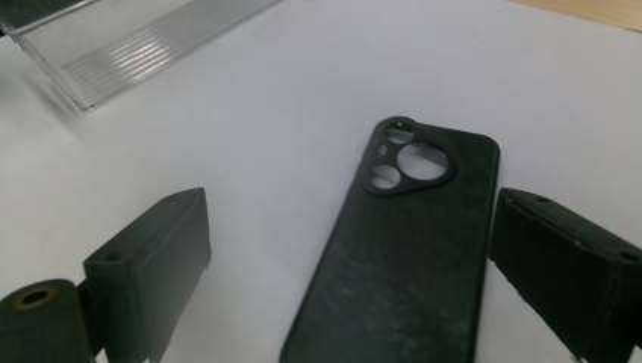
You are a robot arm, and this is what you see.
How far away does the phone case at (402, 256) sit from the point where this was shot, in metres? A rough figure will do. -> 0.16 metres or so.
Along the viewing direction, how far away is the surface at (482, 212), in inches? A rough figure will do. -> It's 7 inches away.
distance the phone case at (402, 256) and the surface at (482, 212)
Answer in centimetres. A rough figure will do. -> Around 5 centimetres.
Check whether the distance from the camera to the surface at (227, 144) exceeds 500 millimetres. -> no
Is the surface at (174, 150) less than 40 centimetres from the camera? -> yes
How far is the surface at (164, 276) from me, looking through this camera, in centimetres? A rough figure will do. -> Maybe 7 centimetres.
